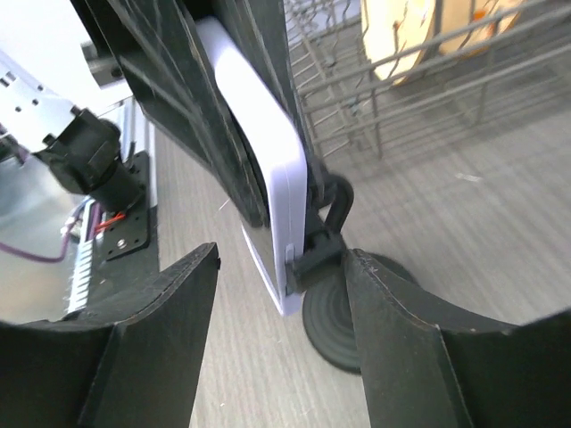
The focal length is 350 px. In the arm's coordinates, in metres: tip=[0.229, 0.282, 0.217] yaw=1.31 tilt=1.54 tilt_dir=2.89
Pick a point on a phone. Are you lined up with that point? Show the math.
Phone: pixel (266, 125)
Where the gripper would land if lowered vertically: (280, 255)
Error right in the image ≈ 0.017 m (as if seen from straight overhead; perspective puts the point's pixel left of the landing spot)
Error up in the image ≈ -0.007 m (as if seen from straight overhead; perspective puts the point's pixel above the landing spot)
Image right, in the arm's axes = (cos(yaw), sin(yaw)) = (cos(1.31), sin(1.31)) = (0.258, 0.966)
Image up, in the arm's axes = (-sin(yaw), cos(yaw)) = (-0.966, 0.258)
Move = error right * image right + error up * image up = 0.017 * (0.258, 0.966) + (-0.007) * (-0.966, 0.258) = (0.011, 0.015) m
Target = tip + move = (0.229, 0.282) + (0.011, 0.015) = (0.240, 0.297) m
Length of the move = sqrt(0.011^2 + 0.015^2) = 0.019 m
Lined up (within 0.02 m)? 0.019 < 0.02, so yes
